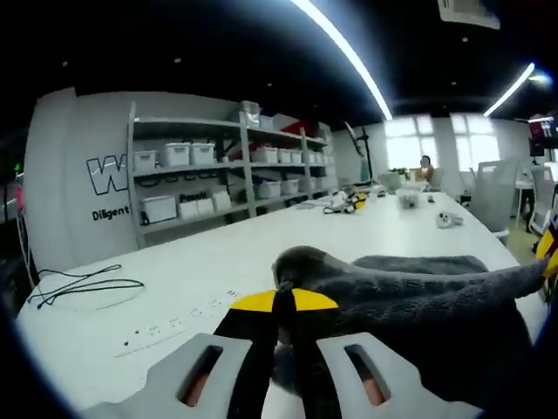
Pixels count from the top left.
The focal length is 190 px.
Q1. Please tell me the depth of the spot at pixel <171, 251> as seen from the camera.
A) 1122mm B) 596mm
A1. B

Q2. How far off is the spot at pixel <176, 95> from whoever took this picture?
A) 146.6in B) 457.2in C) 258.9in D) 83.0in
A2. D

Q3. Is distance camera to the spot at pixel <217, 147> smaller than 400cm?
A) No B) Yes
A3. B

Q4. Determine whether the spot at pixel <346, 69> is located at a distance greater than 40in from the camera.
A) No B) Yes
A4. B

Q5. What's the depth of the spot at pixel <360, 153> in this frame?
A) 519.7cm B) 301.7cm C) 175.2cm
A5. C

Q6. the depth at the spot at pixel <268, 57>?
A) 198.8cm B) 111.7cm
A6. A

